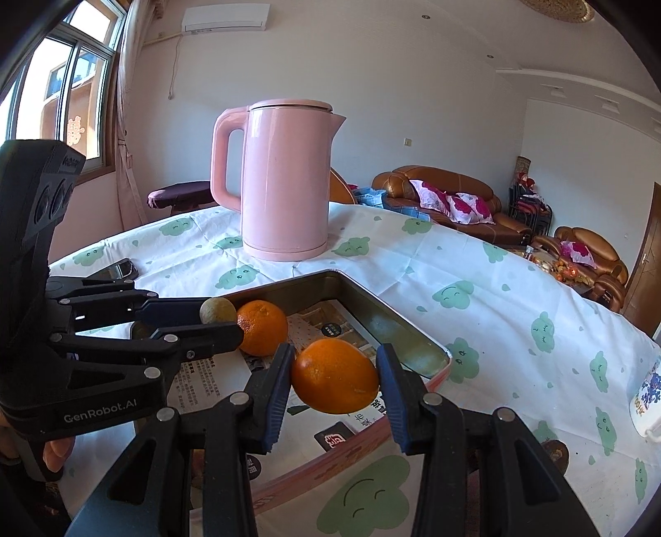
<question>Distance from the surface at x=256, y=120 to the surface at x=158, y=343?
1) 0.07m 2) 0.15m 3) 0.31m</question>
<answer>3</answer>
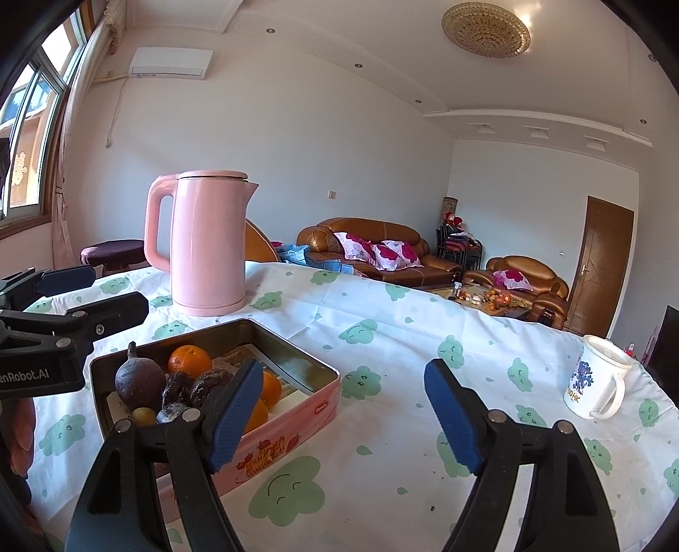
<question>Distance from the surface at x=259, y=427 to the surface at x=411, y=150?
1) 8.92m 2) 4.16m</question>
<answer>2</answer>
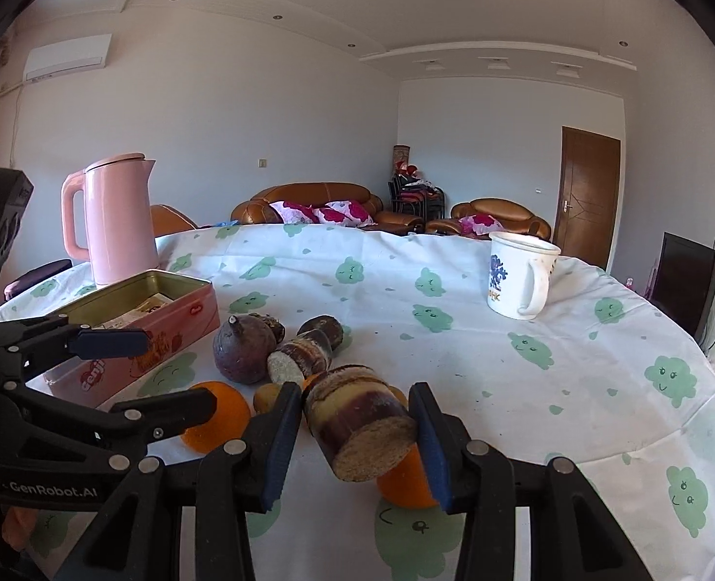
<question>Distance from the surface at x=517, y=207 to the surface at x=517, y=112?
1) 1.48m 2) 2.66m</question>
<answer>1</answer>
